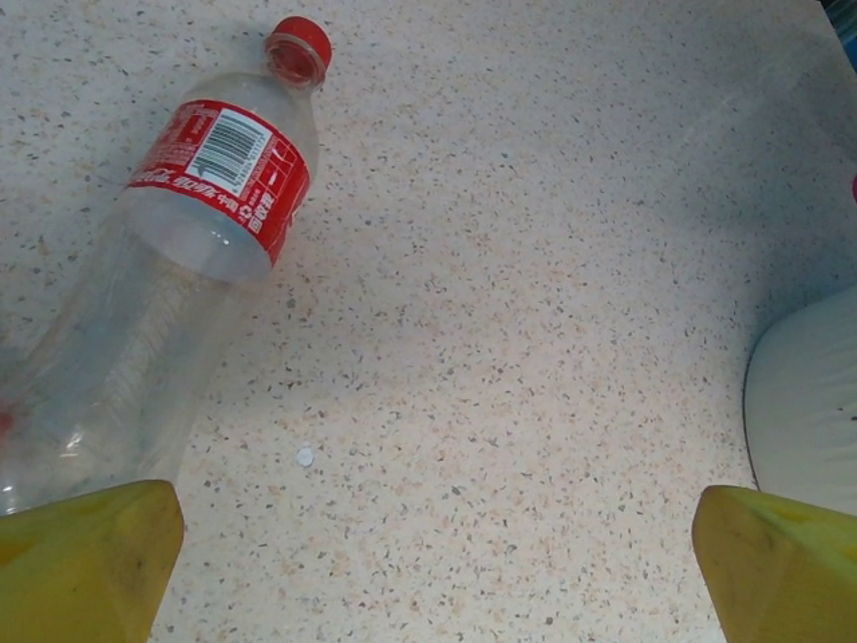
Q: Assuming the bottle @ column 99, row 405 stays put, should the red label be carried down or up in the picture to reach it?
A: down
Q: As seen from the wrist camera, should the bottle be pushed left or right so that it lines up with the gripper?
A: right
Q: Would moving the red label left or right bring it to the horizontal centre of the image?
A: right
